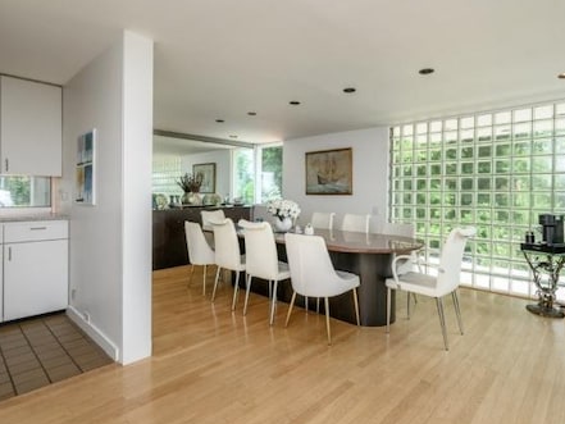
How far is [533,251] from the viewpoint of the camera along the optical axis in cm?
326

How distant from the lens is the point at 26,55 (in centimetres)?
276

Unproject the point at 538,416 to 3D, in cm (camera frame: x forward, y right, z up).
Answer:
(177, 138, -110)

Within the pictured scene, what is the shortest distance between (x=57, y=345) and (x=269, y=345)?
163cm

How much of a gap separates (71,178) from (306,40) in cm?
254

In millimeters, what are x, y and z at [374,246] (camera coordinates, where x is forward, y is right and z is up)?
(2936, 821, -297)

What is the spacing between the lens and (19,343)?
2837 mm

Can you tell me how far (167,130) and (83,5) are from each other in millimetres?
3899

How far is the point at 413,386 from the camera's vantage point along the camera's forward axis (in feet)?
6.85

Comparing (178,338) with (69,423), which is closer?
(69,423)

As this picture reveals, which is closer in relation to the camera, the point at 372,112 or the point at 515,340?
the point at 515,340

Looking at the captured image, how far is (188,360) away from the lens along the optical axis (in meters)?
2.50

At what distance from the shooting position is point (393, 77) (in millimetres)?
3043

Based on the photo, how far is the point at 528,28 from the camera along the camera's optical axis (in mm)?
2036

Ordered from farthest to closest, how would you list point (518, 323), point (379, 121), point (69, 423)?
point (379, 121) > point (518, 323) > point (69, 423)

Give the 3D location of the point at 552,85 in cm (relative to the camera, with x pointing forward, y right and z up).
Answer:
(310, 267, 125)

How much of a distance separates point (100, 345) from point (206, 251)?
1.46 metres

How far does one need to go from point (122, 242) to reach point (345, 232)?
8.26 feet

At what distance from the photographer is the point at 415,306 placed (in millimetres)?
3613

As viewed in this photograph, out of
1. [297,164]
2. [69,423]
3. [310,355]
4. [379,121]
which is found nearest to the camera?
[69,423]

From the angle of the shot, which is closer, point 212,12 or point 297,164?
point 212,12

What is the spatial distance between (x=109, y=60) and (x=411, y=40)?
7.17 ft

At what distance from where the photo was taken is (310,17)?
6.65 ft
